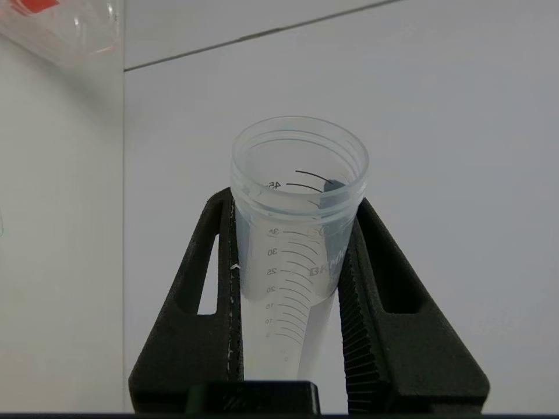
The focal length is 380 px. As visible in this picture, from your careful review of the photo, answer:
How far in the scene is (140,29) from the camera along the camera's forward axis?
0.45m

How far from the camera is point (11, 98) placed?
0.29m

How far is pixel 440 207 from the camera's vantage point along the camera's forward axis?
33.2cm

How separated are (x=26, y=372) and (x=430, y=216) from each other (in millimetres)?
352

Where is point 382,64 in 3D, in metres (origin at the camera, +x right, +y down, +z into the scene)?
(0.096, -0.136, 0.363)

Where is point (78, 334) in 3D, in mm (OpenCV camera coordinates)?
(-185, 115, 334)

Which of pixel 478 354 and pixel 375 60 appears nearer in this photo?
pixel 478 354

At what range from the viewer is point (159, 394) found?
0.09 m

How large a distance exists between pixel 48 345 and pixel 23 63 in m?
0.24

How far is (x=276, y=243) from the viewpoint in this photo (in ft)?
0.45

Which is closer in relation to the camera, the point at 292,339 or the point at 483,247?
the point at 292,339

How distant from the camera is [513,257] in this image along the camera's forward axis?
0.31 metres

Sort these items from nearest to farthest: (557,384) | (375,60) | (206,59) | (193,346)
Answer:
(193,346), (557,384), (375,60), (206,59)

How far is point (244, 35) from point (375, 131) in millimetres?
178

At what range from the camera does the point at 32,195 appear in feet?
1.00

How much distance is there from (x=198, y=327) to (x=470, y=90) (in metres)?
0.33

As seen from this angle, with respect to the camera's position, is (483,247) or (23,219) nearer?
(23,219)

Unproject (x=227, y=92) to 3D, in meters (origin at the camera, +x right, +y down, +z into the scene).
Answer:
(-0.056, -0.125, 0.403)

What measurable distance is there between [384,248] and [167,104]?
352 mm

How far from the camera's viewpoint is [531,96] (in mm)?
326

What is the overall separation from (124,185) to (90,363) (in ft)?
0.62

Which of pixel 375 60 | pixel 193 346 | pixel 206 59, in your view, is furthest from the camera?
pixel 206 59

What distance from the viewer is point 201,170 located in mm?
399
